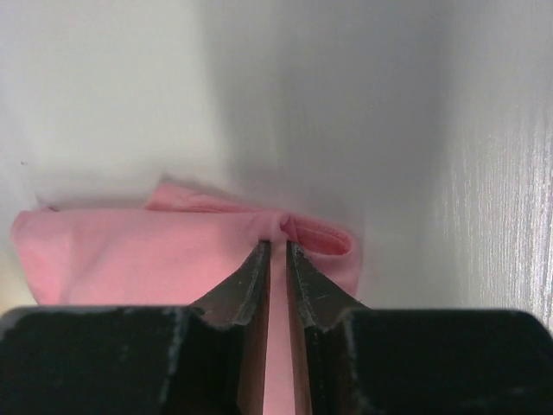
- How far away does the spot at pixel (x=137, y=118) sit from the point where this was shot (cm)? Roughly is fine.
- About 18 centimetres
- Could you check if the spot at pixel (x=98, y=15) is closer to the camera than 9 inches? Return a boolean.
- True
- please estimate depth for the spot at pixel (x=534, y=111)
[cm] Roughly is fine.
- About 10 centimetres
